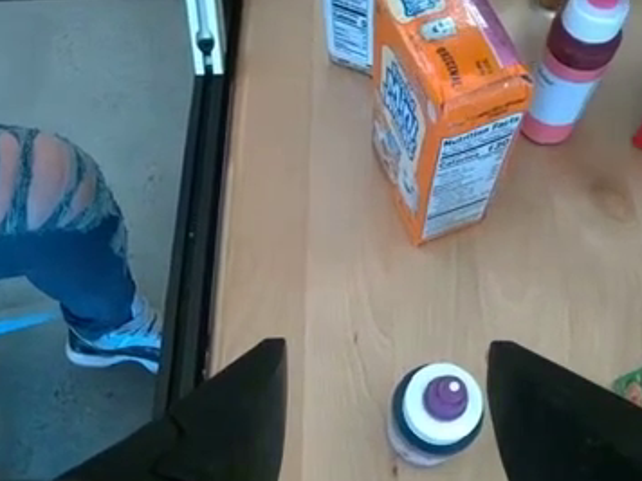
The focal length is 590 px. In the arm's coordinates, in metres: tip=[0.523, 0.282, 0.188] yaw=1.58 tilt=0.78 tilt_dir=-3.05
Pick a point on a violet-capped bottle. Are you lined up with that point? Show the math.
Violet-capped bottle: pixel (440, 404)
Where the gripper would land if lowered straight down: (394, 460)
Error right in the picture ≈ 0.015 m
Error up in the picture ≈ 0.011 m
Picture right, in the arm's axes = (cos(yaw), sin(yaw)) = (cos(1.58), sin(1.58)) = (-0.009, 1.000)
Picture up, in the arm's axes = (-sin(yaw), cos(yaw)) = (-1.000, -0.009)
Move = error right × picture right + error up × picture up = 0.015 × (-0.009, 1.000) + 0.011 × (-1.000, -0.009) = (-0.011, 0.015) m
Target = tip + move = (0.523, 0.282) + (-0.011, 0.015) = (0.512, 0.297) m
Distance to move = √((-0.011)² + 0.015²) = 0.019 m
Lined up (within 0.02 m)? 0.019 < 0.02, so yes
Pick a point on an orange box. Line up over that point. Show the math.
Orange box: pixel (446, 99)
Where the gripper would land if lowered straight down: (394, 460)
Error right in the picture ≈ 0.023 m
Error up in the picture ≈ 0.119 m
Picture right, in the arm's axes = (cos(yaw), sin(yaw)) = (cos(1.58), sin(1.58)) = (-0.009, 1.000)
Picture up, in the arm's axes = (-sin(yaw), cos(yaw)) = (-1.000, -0.009)
Move = error right × picture right + error up × picture up = 0.023 × (-0.009, 1.000) + 0.119 × (-1.000, -0.009) = (-0.119, 0.022) m
Target = tip + move = (0.523, 0.282) + (-0.119, 0.022) = (0.404, 0.304) m
Distance to move = √((-0.119)² + 0.022²) = 0.121 m
Lined up before moving (within 0.02 m)? 0.121 ≥ 0.02, so no
